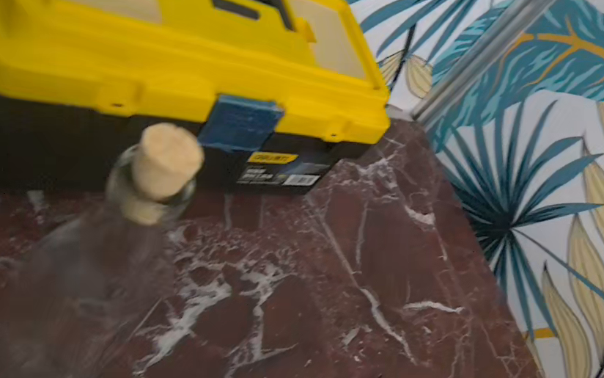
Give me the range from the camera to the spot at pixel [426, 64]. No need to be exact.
Roughly 87 cm from the viewpoint.

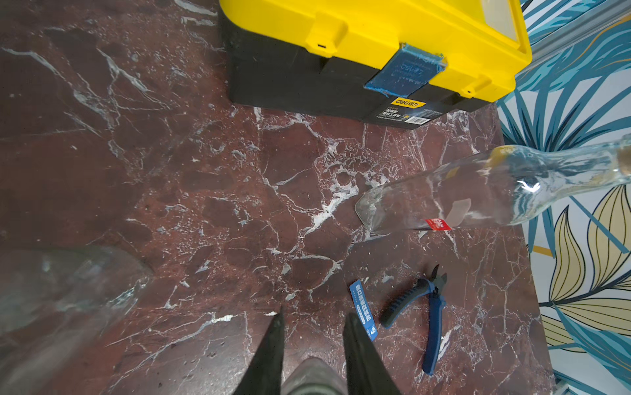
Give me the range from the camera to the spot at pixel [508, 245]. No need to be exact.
Roughly 51 cm from the viewpoint.

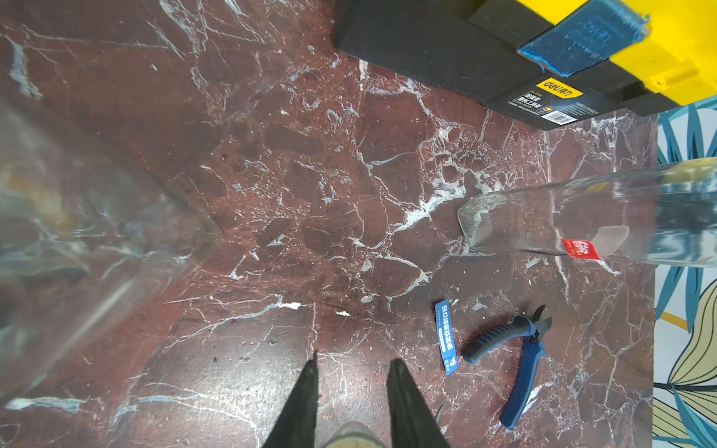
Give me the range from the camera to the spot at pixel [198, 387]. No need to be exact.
Roughly 21 cm from the viewpoint.

